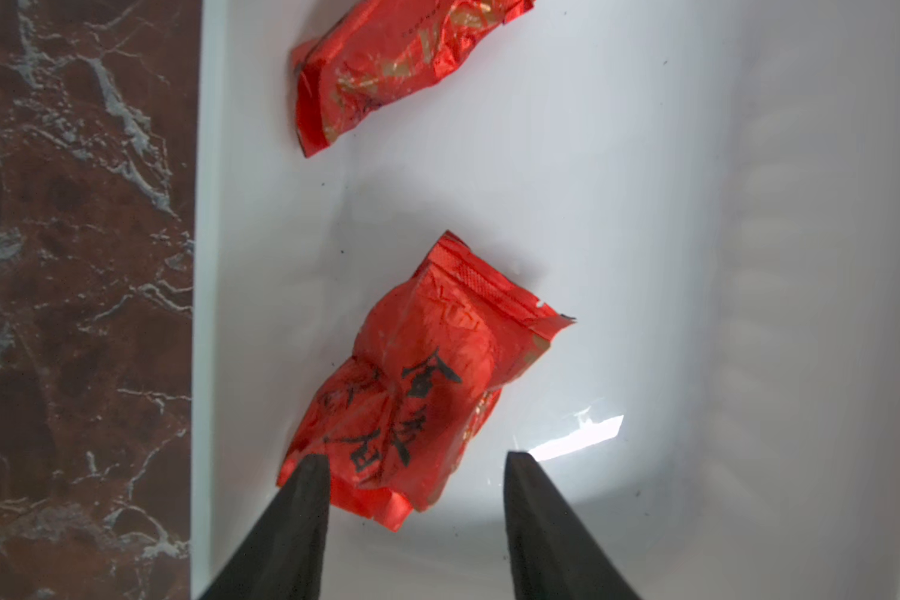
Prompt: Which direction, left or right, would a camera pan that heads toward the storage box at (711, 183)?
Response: right

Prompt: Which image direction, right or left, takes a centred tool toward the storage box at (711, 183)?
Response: right

